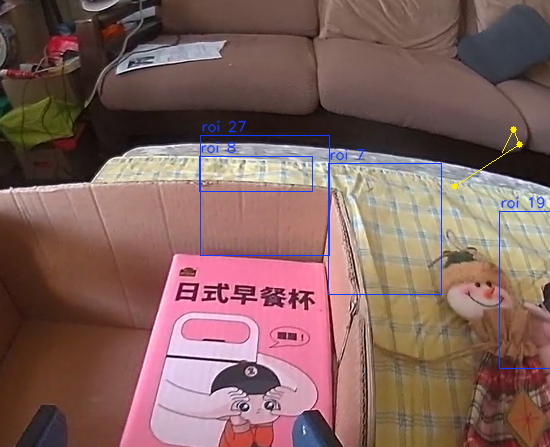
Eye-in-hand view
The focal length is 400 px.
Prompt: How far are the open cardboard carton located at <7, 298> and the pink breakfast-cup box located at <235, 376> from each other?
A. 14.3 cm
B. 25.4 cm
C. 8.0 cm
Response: B. 25.4 cm

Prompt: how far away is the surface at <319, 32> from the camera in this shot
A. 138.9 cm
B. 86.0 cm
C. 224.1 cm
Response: A. 138.9 cm

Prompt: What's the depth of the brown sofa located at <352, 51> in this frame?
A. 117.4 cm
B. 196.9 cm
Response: A. 117.4 cm

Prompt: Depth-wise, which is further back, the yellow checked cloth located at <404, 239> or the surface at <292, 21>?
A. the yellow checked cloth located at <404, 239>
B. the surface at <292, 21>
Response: B. the surface at <292, 21>

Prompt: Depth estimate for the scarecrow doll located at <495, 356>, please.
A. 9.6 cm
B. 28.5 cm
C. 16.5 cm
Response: B. 28.5 cm

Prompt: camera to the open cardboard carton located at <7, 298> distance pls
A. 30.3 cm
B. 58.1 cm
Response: A. 30.3 cm

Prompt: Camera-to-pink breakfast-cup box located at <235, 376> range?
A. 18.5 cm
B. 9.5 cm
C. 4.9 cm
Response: A. 18.5 cm

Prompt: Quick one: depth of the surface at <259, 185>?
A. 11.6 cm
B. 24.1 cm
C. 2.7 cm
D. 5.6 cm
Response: B. 24.1 cm

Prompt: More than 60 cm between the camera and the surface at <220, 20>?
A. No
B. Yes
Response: B. Yes

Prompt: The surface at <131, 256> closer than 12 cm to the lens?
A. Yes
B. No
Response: B. No

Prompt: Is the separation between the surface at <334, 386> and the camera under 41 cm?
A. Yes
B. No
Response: A. Yes

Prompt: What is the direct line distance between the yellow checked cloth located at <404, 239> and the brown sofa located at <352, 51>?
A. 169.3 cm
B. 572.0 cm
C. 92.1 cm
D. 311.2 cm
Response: C. 92.1 cm

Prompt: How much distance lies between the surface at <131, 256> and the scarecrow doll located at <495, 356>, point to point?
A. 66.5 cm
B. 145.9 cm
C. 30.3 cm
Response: C. 30.3 cm

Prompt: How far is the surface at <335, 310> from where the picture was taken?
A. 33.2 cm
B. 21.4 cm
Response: B. 21.4 cm

